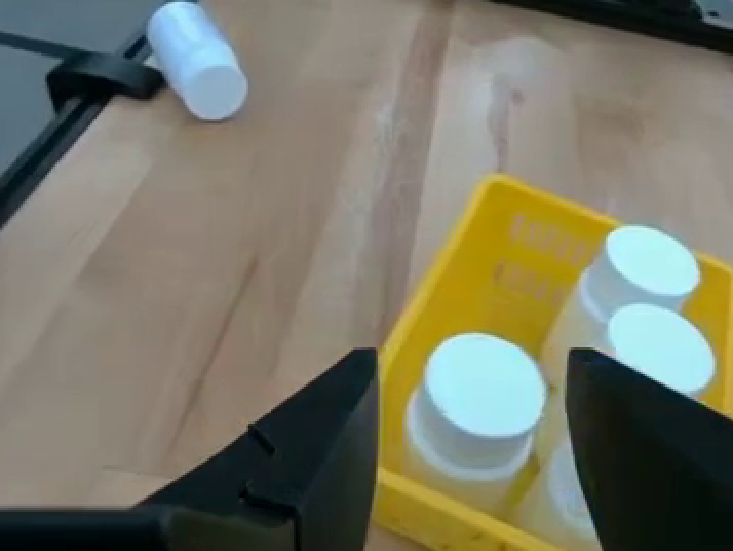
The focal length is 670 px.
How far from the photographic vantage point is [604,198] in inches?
15.00

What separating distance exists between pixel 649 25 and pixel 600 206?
25.5 cm

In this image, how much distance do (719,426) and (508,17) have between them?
51.8cm

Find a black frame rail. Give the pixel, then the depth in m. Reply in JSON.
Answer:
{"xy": [56, 138], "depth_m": 0.358}

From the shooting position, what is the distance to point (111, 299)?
0.289 metres

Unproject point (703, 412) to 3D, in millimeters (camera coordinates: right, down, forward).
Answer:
(40, 16, 77)

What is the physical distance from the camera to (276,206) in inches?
13.44

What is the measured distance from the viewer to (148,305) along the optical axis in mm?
289

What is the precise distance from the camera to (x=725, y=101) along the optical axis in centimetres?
48.2

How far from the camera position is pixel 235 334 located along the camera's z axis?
0.284 m

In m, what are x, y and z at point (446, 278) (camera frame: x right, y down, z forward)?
(0.030, 0.001, 0.250)

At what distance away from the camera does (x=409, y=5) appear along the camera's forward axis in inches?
20.59

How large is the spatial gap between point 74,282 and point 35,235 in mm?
36

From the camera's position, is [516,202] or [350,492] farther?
[516,202]

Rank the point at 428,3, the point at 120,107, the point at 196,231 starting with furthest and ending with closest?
the point at 428,3 → the point at 120,107 → the point at 196,231

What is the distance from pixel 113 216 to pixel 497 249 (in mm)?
182

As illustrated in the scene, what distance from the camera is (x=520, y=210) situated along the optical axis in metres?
0.284

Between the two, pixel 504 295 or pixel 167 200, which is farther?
pixel 167 200
